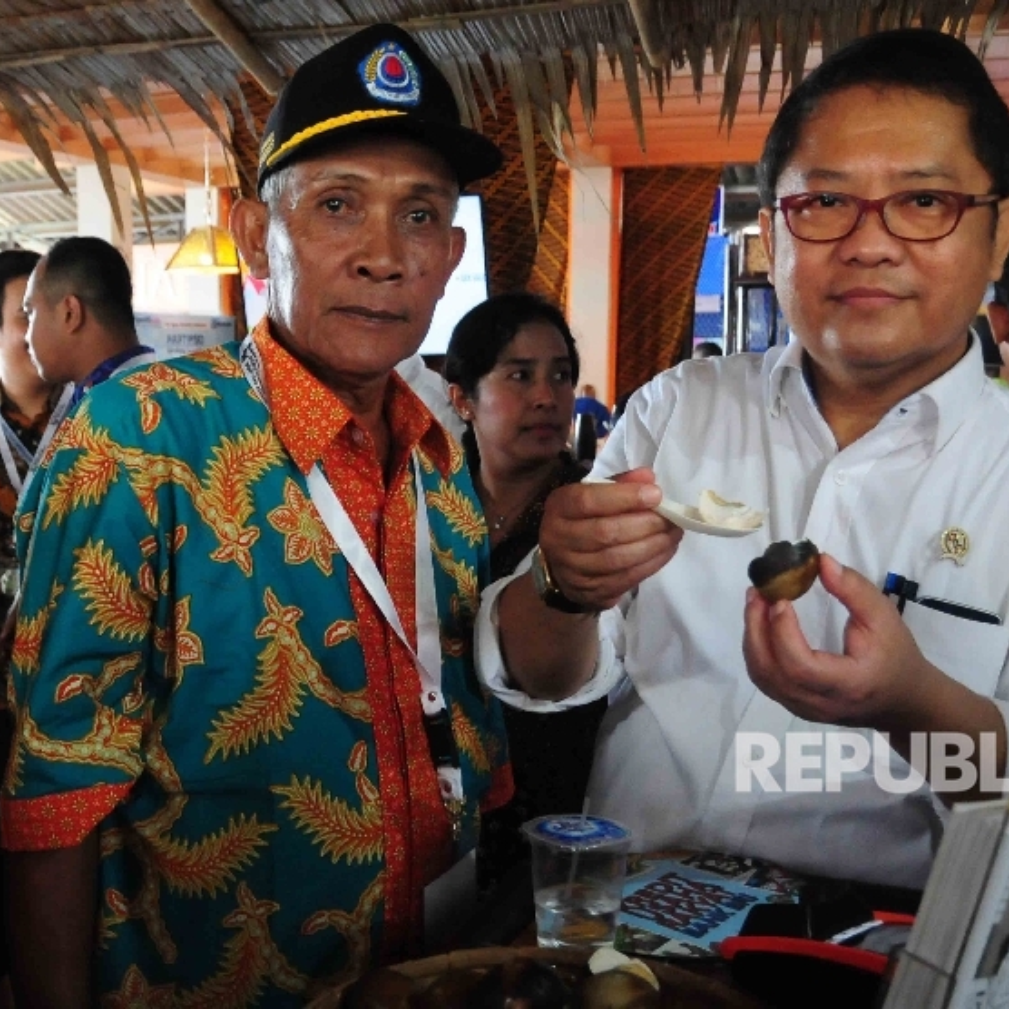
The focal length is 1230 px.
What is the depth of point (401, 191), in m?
0.954
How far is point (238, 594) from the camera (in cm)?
88.2
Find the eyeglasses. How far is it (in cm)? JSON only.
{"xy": [891, 211], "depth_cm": 90.0}
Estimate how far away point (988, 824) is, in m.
0.511
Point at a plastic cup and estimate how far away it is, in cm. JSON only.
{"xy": [577, 879], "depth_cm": 78.5}
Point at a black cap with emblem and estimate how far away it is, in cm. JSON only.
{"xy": [372, 106], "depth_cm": 92.9}
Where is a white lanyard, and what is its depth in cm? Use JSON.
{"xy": [380, 585], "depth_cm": 93.6}
